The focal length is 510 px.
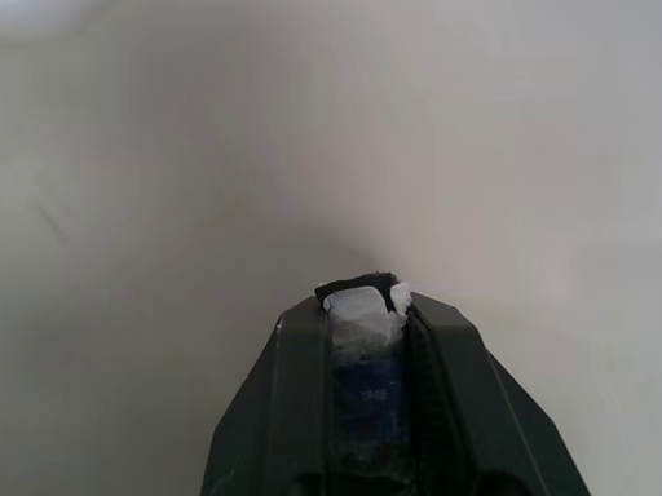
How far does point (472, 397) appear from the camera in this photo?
6.4cm

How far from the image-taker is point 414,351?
0.078 m

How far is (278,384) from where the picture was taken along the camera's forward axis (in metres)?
0.065

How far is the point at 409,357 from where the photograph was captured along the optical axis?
3.20 inches

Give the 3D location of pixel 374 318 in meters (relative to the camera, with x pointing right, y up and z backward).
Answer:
(0.007, -0.011, -0.083)

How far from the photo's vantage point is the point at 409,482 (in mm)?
76

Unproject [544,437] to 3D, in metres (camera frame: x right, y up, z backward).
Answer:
(0.026, -0.023, -0.062)

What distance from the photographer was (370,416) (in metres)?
0.077

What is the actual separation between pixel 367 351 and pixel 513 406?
24 millimetres

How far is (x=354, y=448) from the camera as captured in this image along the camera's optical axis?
0.075m

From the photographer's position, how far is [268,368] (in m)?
0.069

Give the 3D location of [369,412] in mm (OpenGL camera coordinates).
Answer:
(6, -25, -77)

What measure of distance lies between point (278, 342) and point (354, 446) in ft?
0.065

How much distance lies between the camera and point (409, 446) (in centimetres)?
7.6
